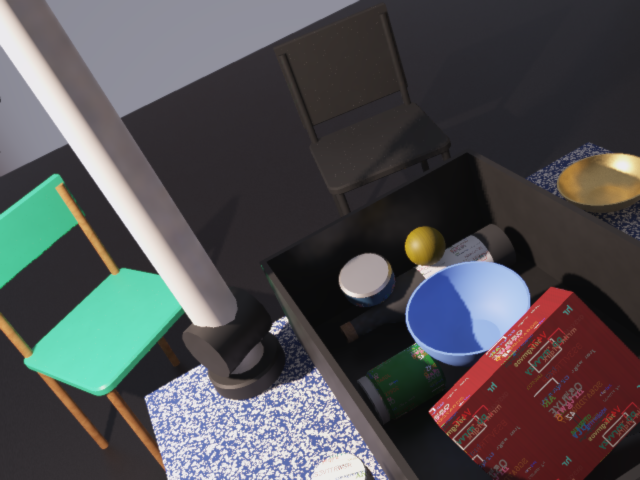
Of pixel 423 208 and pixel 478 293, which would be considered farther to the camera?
pixel 423 208

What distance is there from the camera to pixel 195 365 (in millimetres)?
2428

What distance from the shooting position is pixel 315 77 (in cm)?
238.0

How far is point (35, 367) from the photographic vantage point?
194.2 cm

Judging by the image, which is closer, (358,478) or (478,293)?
(358,478)

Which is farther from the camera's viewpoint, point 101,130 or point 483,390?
point 101,130

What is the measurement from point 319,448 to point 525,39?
10.984ft

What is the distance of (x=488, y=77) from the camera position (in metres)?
3.501

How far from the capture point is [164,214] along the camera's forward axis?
0.920 metres

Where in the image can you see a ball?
(425, 246)

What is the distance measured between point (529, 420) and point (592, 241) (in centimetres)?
29.6

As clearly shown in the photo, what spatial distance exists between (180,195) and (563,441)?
310.4 centimetres

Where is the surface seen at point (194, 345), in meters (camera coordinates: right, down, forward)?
(-0.196, 0.165, 1.029)

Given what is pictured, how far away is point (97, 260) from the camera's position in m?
3.326

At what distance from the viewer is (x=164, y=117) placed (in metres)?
4.694

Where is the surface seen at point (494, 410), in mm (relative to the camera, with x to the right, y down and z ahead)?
(187, 183, 706)

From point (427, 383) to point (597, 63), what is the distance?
2842mm

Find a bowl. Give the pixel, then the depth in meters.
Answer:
(466,310), 0.964 meters

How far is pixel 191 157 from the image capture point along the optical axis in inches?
156.17
